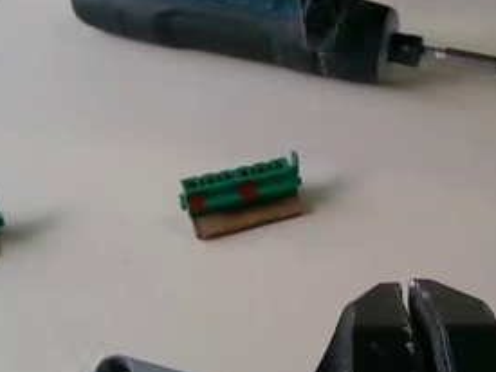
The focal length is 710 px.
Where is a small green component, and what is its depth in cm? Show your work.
Pixel: (246, 186)
Opposite edges: (181, 201), (299, 172)
Size in pixels = sqrt((299 - 181)^2 + (201 - 172)^2) = 122 px
Real size ≈ 4.8 cm
Distance = focal length * real size / size in pixels = 710 * 4.8 / 122 = 27.9 cm
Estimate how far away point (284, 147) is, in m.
0.32
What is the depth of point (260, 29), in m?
0.35
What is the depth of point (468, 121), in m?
0.34
